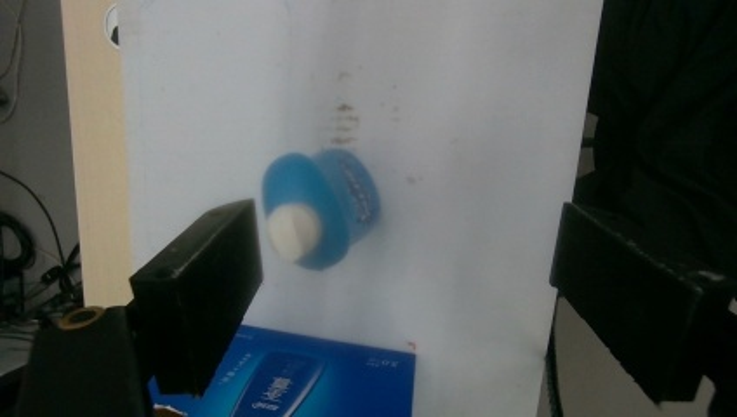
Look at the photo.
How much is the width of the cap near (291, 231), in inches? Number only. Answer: 1.2
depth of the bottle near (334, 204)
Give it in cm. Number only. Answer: 25.4
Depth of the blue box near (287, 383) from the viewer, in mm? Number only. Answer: 361
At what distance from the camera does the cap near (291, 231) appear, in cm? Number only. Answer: 22.1
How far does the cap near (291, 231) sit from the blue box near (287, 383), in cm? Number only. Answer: 21.1
